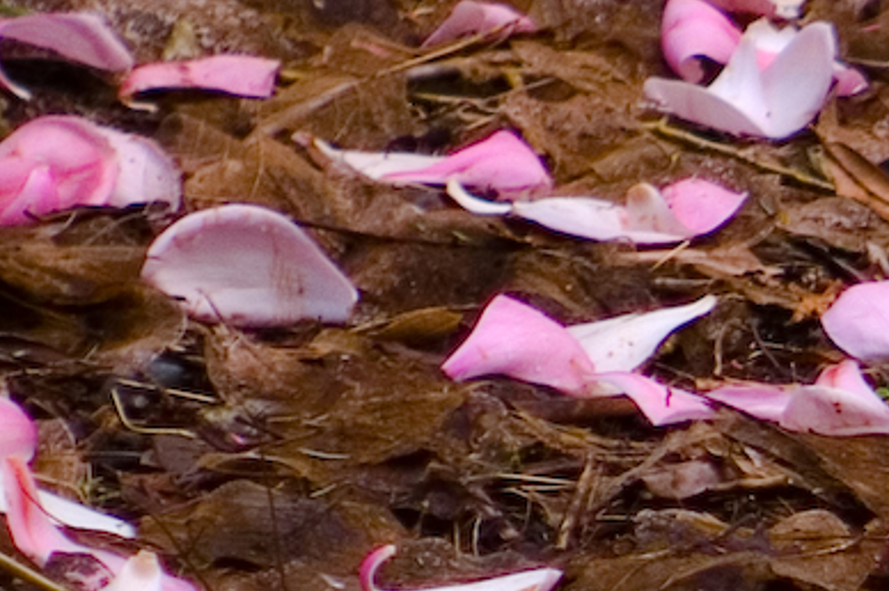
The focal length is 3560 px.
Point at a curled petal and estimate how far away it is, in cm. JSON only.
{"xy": [248, 269], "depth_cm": 108.0}
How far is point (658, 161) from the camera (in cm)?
119.2
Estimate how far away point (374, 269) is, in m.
1.11
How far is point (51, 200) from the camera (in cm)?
111.2
